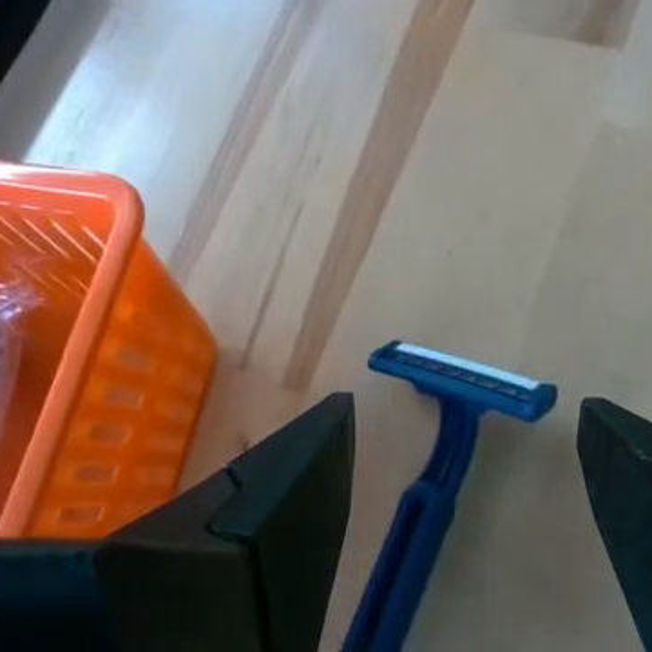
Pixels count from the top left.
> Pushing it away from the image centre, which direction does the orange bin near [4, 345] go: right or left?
Left
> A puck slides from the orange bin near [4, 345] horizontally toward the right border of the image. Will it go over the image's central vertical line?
Yes
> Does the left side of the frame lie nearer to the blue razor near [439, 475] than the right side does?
No
